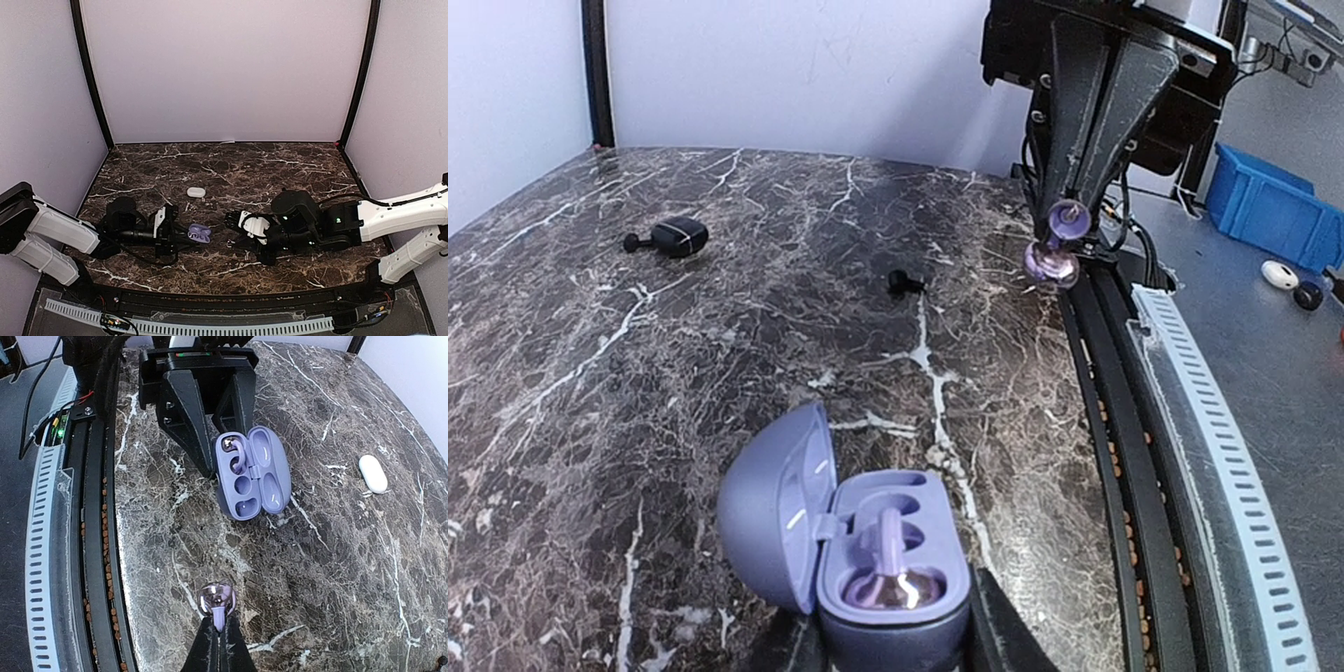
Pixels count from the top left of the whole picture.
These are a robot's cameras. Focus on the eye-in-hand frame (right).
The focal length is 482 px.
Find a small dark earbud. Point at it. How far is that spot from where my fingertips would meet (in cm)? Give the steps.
Where the fingertips would meet: pixel (896, 592), depth: about 9.2 cm
Small dark earbud: pixel (899, 280), depth: about 38.0 cm
Forward = object depth - fingertip depth = 38.0 - 9.2 = 28.8 cm
Right of the fingertips: about 0.9 cm
Down from the fingertips: about -10.0 cm
Total distance = sqrt(forward^2 + right^2 + down^2) = sqrt(28.8^2 + 0.9^2 + (-10.0)^2) = 30.5 cm
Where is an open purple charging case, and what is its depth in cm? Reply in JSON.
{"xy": [868, 540], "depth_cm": 8.4}
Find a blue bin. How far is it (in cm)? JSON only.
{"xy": [1277, 213], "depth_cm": 52.5}
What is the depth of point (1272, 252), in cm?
56.0
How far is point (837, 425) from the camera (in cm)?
27.0
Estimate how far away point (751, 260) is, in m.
0.40
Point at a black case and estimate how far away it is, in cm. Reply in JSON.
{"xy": [679, 235], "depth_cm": 39.3}
